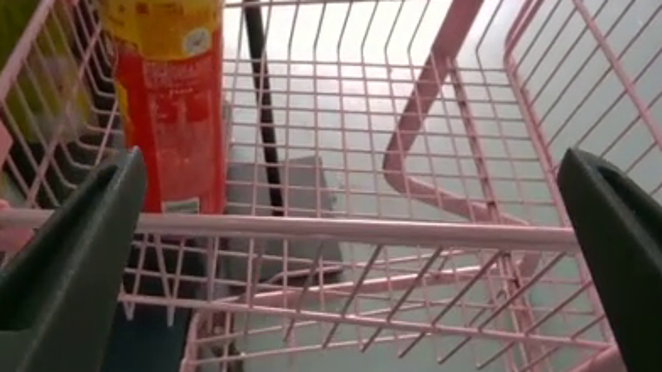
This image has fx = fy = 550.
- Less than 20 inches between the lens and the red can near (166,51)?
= yep
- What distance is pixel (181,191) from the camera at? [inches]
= 13.8
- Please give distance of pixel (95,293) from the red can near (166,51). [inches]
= 7.7
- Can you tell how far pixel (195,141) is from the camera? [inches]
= 12.6
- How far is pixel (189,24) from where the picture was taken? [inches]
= 10.2
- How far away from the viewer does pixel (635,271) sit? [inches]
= 3.7
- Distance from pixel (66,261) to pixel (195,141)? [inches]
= 9.4
